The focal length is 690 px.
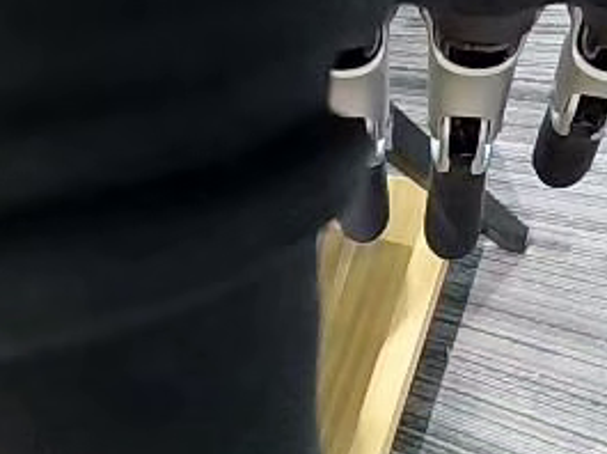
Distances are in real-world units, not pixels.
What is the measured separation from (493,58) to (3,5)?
0.308ft

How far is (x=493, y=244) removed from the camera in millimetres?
643

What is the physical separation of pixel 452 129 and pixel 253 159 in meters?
0.099

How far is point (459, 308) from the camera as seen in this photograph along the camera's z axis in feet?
2.124

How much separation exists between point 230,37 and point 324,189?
0.046 feet

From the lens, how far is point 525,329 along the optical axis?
0.603m

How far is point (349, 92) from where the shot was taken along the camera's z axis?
10.2 cm

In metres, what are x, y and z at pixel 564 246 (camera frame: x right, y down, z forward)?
(0.236, 0.017, 0.599)

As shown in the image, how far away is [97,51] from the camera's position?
4.2 cm

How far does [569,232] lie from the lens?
1.968 feet

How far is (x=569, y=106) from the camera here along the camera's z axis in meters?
0.137

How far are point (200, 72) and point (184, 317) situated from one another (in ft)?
0.056

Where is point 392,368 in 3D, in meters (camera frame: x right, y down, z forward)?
(0.074, 0.117, 0.563)

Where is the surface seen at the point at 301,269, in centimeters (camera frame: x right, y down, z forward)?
(0.0, 0.4, 5.8)

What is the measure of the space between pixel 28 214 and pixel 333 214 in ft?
0.074

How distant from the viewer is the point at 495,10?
0.255 feet

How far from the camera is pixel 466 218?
16.8 centimetres
